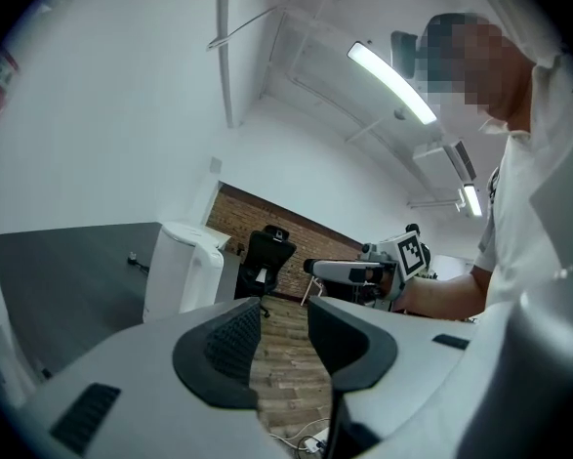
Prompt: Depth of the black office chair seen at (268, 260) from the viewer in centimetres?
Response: Roughly 156 cm

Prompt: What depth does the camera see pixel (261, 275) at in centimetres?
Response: Roughly 152 cm

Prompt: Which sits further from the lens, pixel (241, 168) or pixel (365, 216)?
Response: Pixel (365, 216)

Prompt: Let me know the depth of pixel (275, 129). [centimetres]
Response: Roughly 200 cm

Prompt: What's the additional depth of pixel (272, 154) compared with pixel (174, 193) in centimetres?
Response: Roughly 86 cm

